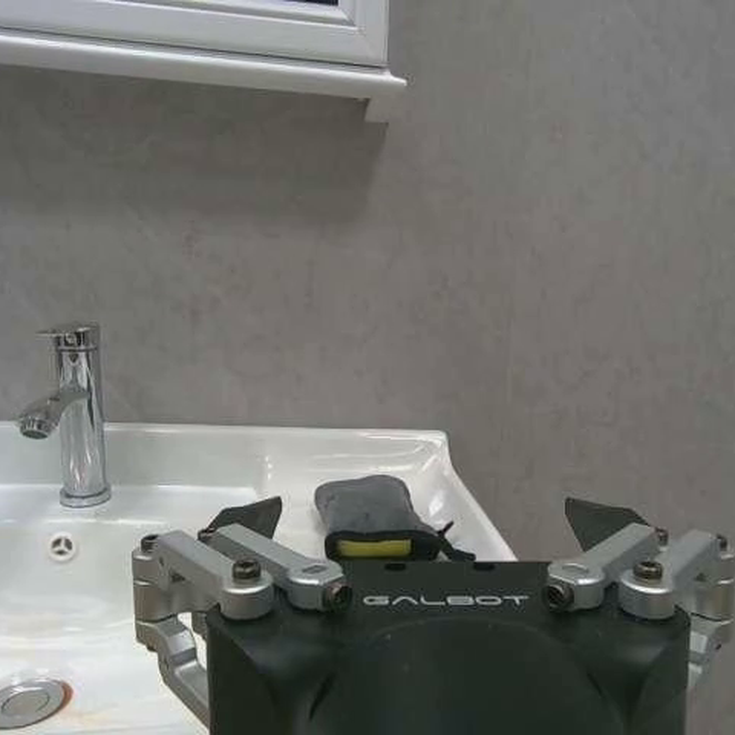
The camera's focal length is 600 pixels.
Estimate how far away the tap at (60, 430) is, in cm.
63.7
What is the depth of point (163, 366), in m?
0.69
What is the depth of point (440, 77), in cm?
68.8
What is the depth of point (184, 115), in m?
0.66
